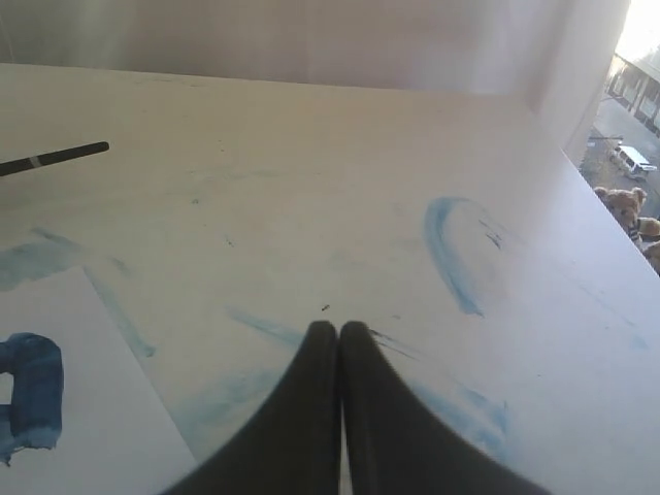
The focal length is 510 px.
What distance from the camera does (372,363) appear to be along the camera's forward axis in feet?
0.311

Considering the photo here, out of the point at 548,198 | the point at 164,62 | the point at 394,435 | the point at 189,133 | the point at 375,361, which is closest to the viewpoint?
the point at 394,435

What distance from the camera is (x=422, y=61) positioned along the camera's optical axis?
785 millimetres

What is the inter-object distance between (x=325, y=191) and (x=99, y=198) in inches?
8.01

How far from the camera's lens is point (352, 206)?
47.1 cm

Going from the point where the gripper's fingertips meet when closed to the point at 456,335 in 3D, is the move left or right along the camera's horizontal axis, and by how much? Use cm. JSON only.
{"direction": "right", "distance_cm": 8.5}

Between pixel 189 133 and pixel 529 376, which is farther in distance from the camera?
pixel 189 133

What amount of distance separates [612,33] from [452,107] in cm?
28.9

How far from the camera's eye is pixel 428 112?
66.9cm

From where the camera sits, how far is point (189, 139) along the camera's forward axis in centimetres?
55.9

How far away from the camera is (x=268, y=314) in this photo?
35.2 cm

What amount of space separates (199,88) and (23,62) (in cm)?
33.2

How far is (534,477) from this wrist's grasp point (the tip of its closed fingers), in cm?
20.8

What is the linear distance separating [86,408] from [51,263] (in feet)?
0.459

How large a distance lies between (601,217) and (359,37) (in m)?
0.442

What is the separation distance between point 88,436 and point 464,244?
307 mm

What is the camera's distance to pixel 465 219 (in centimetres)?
46.7

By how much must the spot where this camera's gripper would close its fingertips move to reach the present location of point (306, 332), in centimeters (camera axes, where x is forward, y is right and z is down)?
(21.2, -1.6, 3.7)

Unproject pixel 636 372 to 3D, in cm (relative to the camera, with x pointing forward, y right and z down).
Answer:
(33.3, 19.9, 9.6)

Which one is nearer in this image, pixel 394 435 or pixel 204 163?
pixel 394 435

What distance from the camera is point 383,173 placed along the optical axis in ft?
1.726

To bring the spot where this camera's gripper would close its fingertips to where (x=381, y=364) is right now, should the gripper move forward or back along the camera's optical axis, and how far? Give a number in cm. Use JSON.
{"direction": "back", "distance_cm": 2.6}

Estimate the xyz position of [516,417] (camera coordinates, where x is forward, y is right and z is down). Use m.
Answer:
(0.299, 0.109, 0.112)

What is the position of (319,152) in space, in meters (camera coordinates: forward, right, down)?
(0.557, -0.011, -0.080)

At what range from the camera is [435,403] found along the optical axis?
30.2cm

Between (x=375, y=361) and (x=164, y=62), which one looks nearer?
(x=375, y=361)

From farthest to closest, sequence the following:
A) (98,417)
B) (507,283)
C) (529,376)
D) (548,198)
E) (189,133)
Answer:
(189,133) → (548,198) → (507,283) → (529,376) → (98,417)
